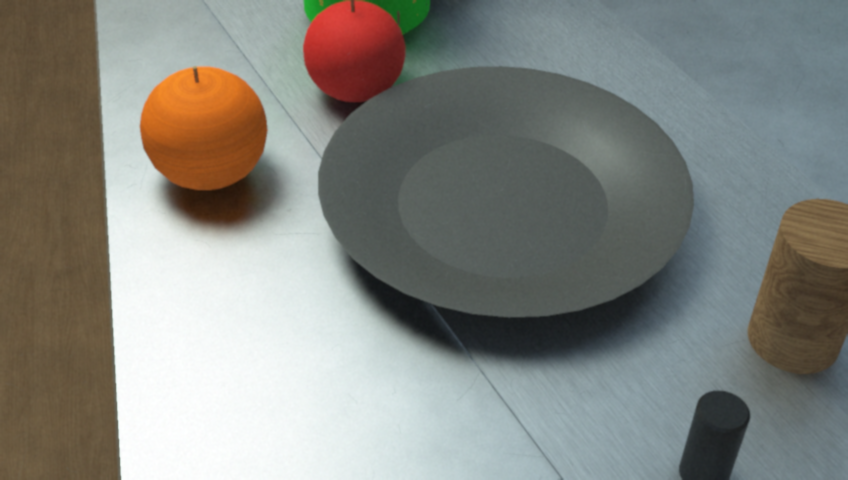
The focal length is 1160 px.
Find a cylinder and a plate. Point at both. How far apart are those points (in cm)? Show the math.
Cylinder: pixel (714, 437), depth ≈ 51.7 cm
Plate: pixel (505, 191), depth ≈ 69.1 cm
Gap in the image plane ≈ 14.2 cm
Depth gap = 69.1 − 51.7 = 17.4 cm
Distance = √(gap in the image plane² + depth gap²) = √(14.2² + 17.4²) = 22.5 cm
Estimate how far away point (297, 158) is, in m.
0.720
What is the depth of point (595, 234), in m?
0.666
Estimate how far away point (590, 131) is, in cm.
72.1
